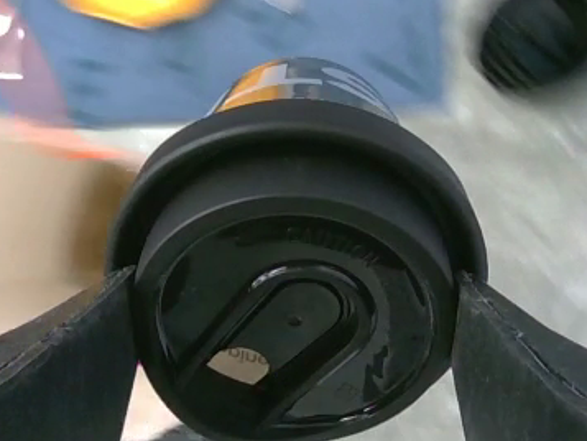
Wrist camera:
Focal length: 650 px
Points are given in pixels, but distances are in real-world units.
From point [5, 382] to point [380, 377] it is 8.7 centimeters.
From point [252, 224] to point [206, 99] it is 45.0 centimeters.
From point [32, 96] to point [383, 214] it is 55.8 centimeters.
The depth of point [5, 382] is 8.7 centimeters.
Along the camera's viewing axis, point [206, 99] is 56.3 centimeters out.
Looking at point [32, 96] and point [252, 224], the one further back is point [32, 96].
The estimated depth of point [184, 334] from the camera is 14.5 centimeters.
